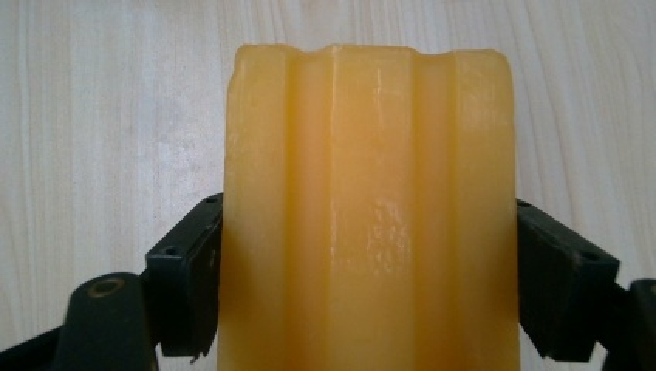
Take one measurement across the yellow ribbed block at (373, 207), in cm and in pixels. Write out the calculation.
Actual size ≈ 6.7 cm
Edge pixels: (223, 207), (515, 207)
Size in the image = 515 - 223 = 292 px
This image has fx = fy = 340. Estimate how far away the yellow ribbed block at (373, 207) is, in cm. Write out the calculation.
Depth = focal length · actual size / size in the image = 340 · 6.7 / 292 = 7.8 cm
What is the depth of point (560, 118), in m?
0.189
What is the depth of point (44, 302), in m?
0.170
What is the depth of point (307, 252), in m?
0.074
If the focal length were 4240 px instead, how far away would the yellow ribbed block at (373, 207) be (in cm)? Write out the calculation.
Depth = focal length · actual size / size in the image = 4240 · 6.7 / 292 = 97.3 cm
